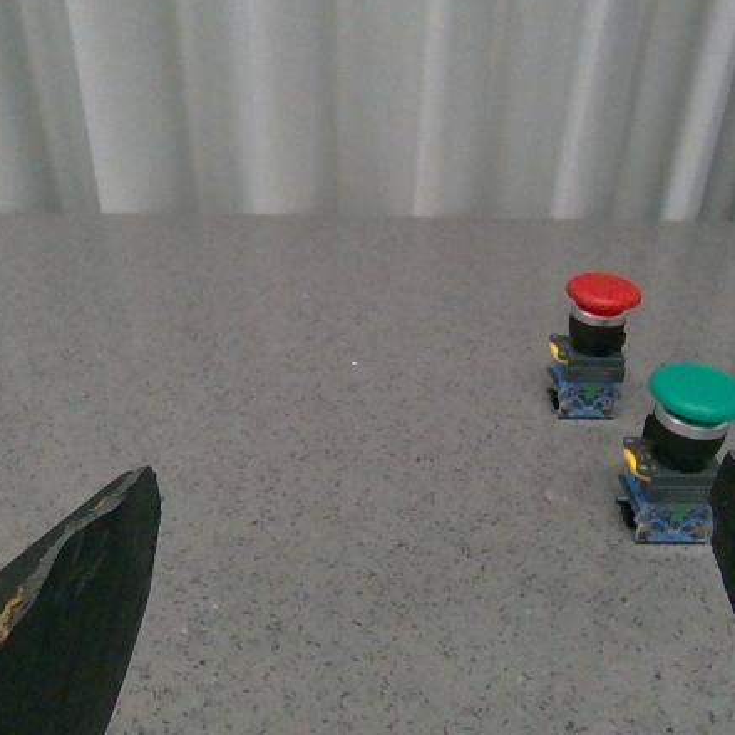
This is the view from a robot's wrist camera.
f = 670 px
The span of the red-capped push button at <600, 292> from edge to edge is 4 centimetres.
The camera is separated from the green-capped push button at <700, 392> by 26 centimetres.
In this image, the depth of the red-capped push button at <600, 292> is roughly 34 centimetres.
